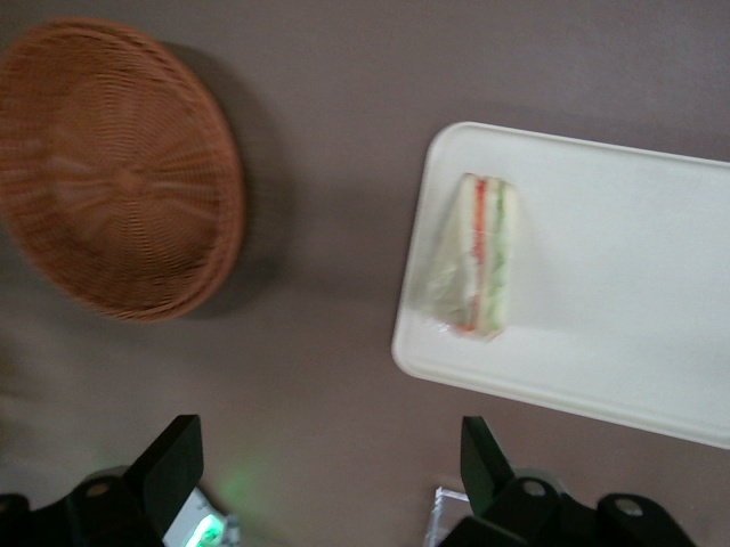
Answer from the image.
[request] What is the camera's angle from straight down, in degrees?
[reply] 23 deg
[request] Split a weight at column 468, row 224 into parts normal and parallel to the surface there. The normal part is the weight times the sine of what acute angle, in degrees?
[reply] 88 deg
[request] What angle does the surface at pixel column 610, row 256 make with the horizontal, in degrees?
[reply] 0 deg
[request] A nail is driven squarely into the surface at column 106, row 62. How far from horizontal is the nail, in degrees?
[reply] 36 deg
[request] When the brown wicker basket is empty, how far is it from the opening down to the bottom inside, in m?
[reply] 0.046 m
